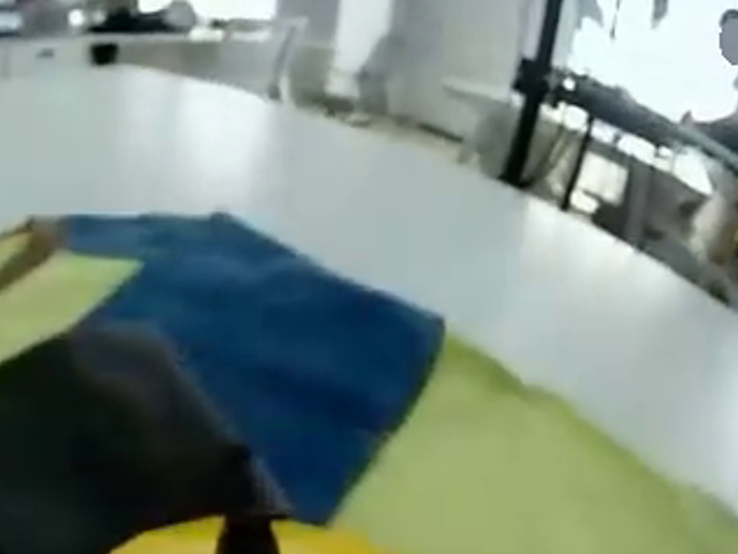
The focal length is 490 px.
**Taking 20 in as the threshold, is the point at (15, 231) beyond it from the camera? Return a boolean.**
false

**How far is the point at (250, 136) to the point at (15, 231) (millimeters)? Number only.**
294

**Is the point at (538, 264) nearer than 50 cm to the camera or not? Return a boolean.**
true

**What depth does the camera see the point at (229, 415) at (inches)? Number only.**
5.9

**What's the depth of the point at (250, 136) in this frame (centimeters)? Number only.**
47.7

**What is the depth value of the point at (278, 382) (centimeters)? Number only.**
16.7

